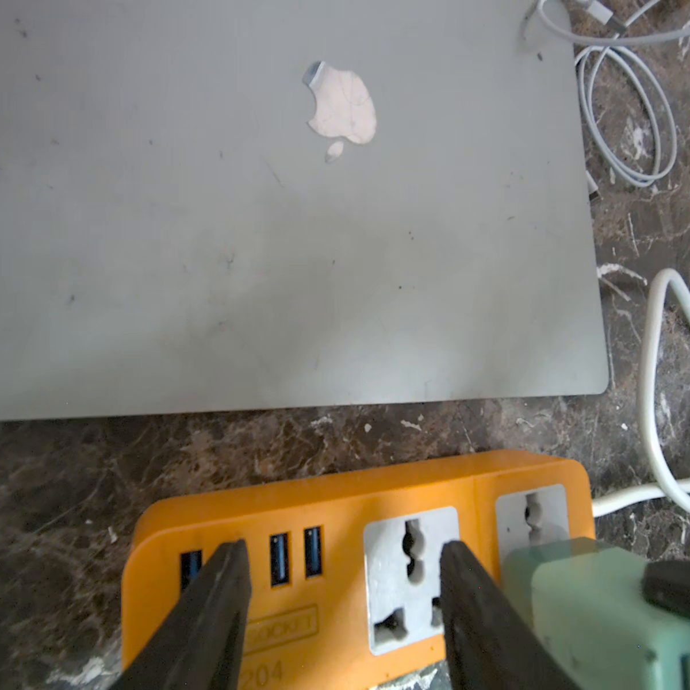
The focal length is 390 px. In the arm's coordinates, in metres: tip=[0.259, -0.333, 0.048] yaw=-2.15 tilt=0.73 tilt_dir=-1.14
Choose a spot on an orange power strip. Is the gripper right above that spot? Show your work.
Orange power strip: pixel (330, 495)
Going straight down, the gripper lands at: (319, 545)
Gap right in the picture ≈ 0.006 m
Gap up in the picture ≈ 0.011 m
Picture right, in the arm's axes = (cos(yaw), sin(yaw)) = (cos(-2.15), sin(-2.15)) = (-0.547, -0.837)
Picture up, in the arm's axes = (-sin(yaw), cos(yaw)) = (0.837, -0.547)
Move = gap right · picture right + gap up · picture up = 0.006 · (-0.547, -0.837) + 0.011 · (0.837, -0.547) = (0.006, -0.011) m
New position = tip + move = (0.259, -0.333) + (0.006, -0.011) = (0.265, -0.344) m
Distance to move = √(0.006² + (-0.011)²) = 0.013 m
Lined up (within 0.02 m)? 0.013 < 0.02, so yes
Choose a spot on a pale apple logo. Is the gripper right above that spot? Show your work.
Pale apple logo: pixel (344, 110)
Going straight down, the gripper lands at: (319, 545)
Gap right in the picture ≈ 0.018 m
Gap up in the picture ≈ 0.142 m
Picture right, in the arm's axes = (cos(yaw), sin(yaw)) = (cos(-2.15), sin(-2.15)) = (-0.547, -0.837)
Picture up, in the arm's axes = (-sin(yaw), cos(yaw)) = (0.837, -0.547)
Move = gap right · picture right + gap up · picture up = 0.018 · (-0.547, -0.837) + 0.142 · (0.837, -0.547) = (0.109, -0.093) m
New position = tip + move = (0.259, -0.333) + (0.109, -0.093) = (0.368, -0.426) m
Distance to move = √(0.109² + (-0.093)²) = 0.143 m
Lined up (within 0.02 m)? 0.143 ≥ 0.02, so no
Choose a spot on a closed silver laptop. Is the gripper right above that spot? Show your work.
Closed silver laptop: pixel (150, 209)
Going straight down, the gripper lands at: (319, 545)
Gap right in the picture ≈ -0.047 m
Gap up in the picture ≈ 0.091 m
Picture right, in the arm's axes = (cos(yaw), sin(yaw)) = (cos(-2.15), sin(-2.15)) = (-0.547, -0.837)
Picture up, in the arm's axes = (-sin(yaw), cos(yaw)) = (0.837, -0.547)
Move = gap right · picture right + gap up · picture up = -0.047 · (-0.547, -0.837) + 0.091 · (0.837, -0.547) = (0.102, -0.010) m
New position = tip + move = (0.259, -0.333) + (0.102, -0.010) = (0.361, -0.343) m
Distance to move = √(0.102² + (-0.010)²) = 0.102 m
Lined up (within 0.02 m)? 0.102 ≥ 0.02, so no
